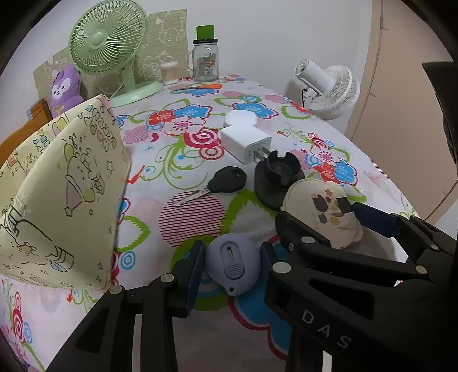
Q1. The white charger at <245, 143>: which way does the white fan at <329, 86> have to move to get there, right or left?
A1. Left.

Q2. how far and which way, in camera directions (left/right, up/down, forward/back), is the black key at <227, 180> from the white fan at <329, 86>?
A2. Left: 39.8 centimeters, down: 43.6 centimeters, back: 34.4 centimeters.

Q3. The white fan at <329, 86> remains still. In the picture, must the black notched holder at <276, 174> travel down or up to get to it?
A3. Up.

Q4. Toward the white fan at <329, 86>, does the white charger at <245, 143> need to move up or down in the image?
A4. Up.

